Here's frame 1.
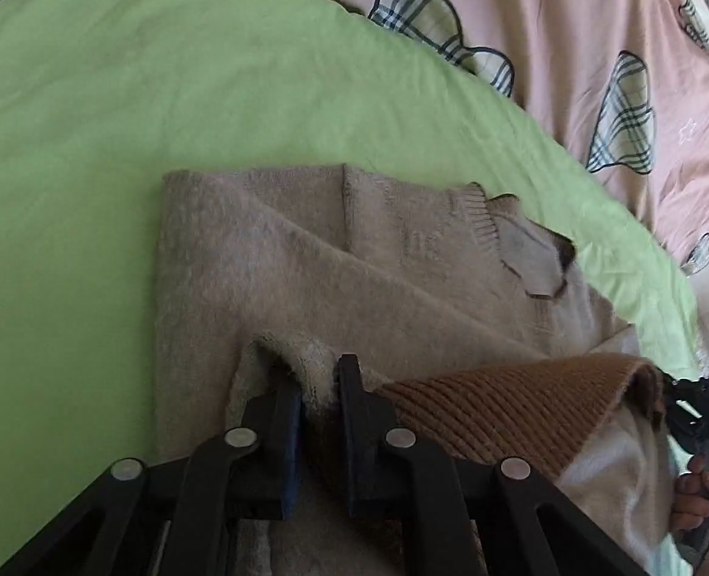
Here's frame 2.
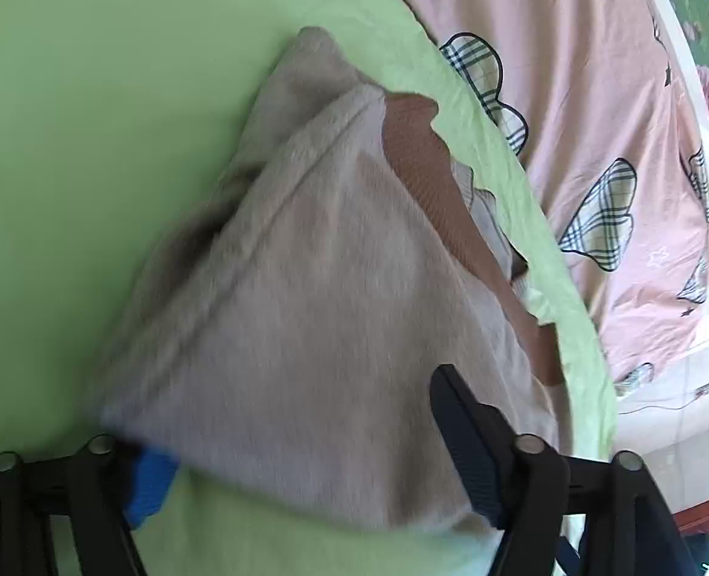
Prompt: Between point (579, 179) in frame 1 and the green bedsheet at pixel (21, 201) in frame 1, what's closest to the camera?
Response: the green bedsheet at pixel (21, 201) in frame 1

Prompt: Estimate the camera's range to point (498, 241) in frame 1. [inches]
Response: ~9.7 inches

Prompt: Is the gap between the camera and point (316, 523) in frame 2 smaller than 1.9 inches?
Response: no

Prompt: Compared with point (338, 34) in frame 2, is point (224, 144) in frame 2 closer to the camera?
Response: yes

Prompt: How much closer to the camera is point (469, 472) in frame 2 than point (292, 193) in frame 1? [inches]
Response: 3.3 inches

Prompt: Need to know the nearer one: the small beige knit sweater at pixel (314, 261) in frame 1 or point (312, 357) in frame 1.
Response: point (312, 357) in frame 1

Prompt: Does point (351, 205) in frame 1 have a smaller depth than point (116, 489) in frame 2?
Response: no

